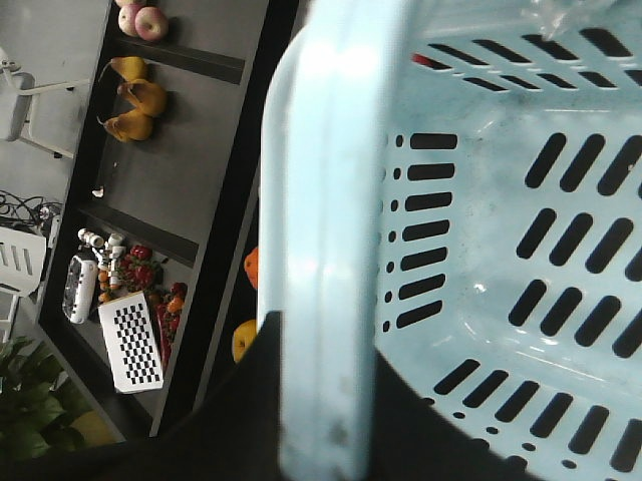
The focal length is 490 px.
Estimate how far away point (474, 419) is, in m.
0.242
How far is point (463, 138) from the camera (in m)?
0.281
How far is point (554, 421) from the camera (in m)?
0.237
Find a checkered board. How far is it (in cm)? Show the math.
Position in the image: (133, 344)
Endpoints: (121, 297), (142, 390)
Span in the image = √((142 - 121)² + (390 - 297)²) = 95 px
Physical span ≈ 21.1 cm
Depth = focal length × physical span / span in the image = 490 × 21.1 / 95 = 108.8 cm
